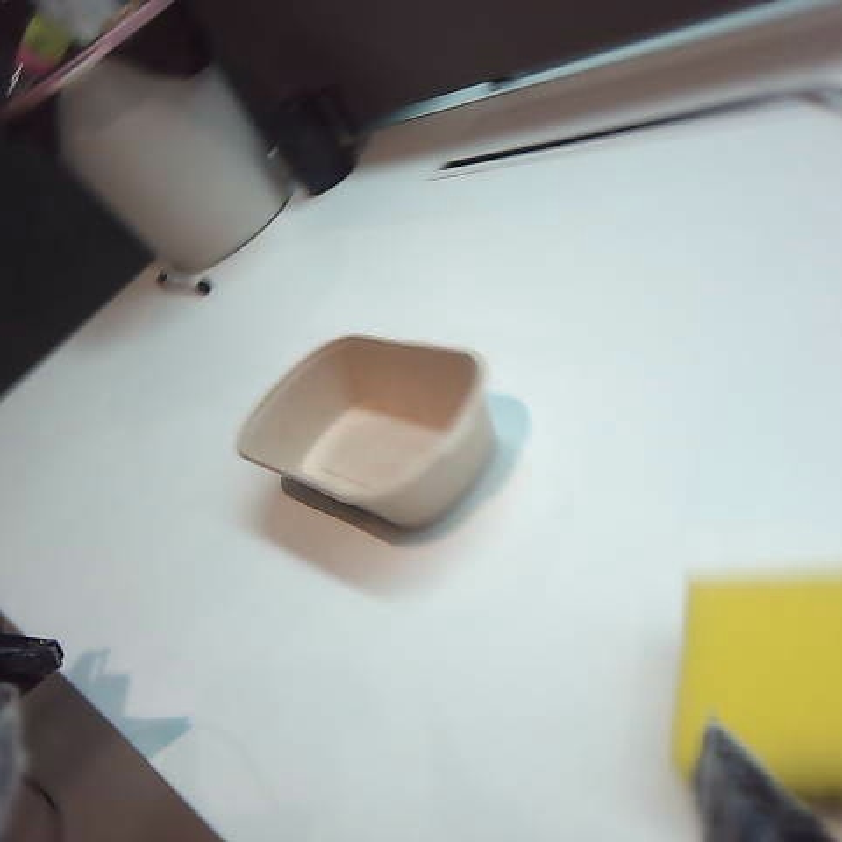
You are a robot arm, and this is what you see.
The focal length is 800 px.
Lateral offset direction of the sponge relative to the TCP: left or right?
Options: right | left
right

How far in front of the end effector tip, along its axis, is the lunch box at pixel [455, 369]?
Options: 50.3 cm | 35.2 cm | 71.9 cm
35.2 cm

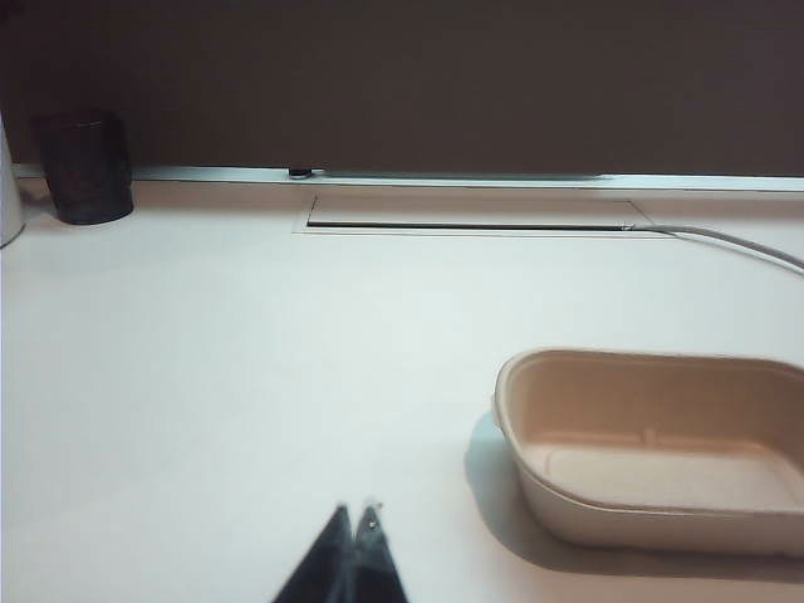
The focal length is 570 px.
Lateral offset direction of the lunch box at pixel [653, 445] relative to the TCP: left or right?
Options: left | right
right

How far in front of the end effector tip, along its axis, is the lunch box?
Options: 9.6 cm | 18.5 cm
18.5 cm

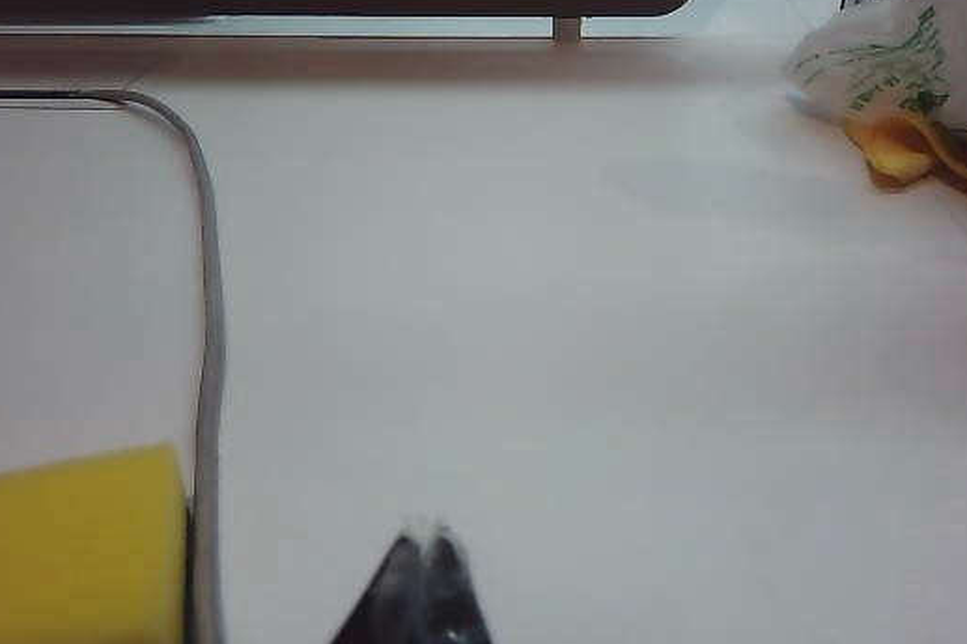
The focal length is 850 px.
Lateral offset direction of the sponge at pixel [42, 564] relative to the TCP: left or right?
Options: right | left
left

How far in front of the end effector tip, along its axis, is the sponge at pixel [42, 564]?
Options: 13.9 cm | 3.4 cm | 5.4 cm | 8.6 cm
8.6 cm

